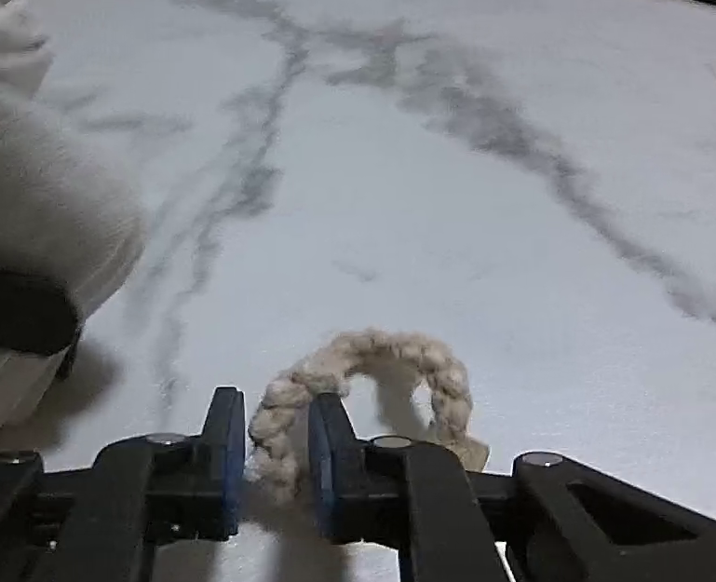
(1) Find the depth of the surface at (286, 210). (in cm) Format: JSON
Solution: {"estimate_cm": 25.4}
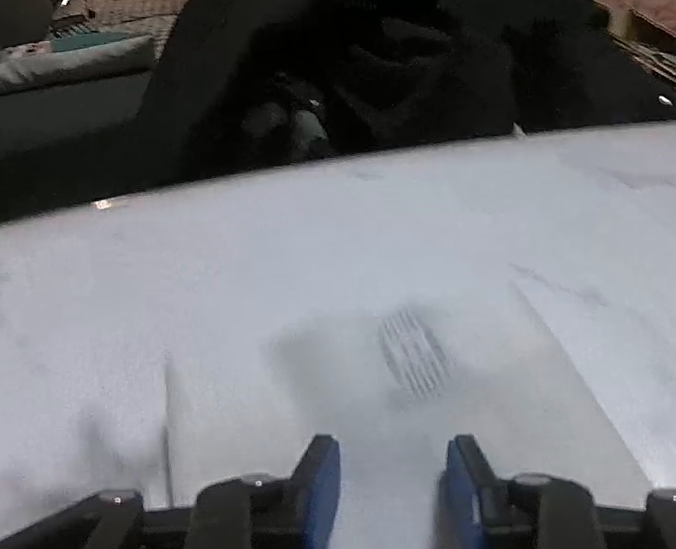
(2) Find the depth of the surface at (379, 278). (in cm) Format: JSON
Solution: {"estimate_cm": 25.7}
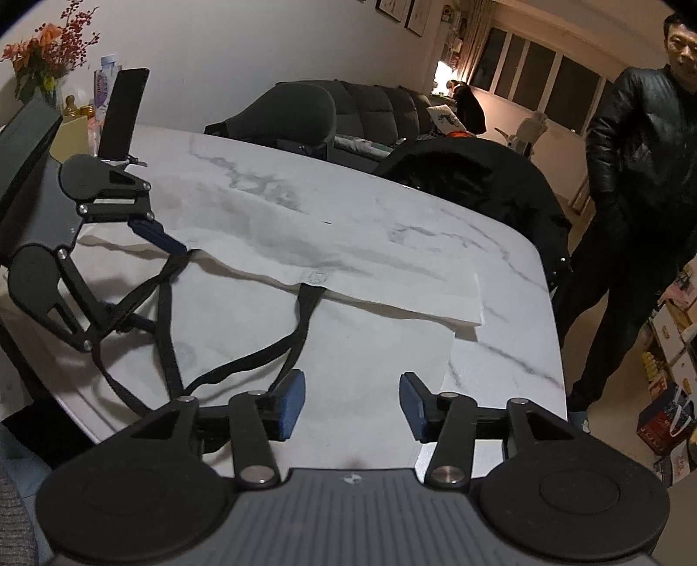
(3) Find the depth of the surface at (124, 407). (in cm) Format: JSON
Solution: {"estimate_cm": 17.8}
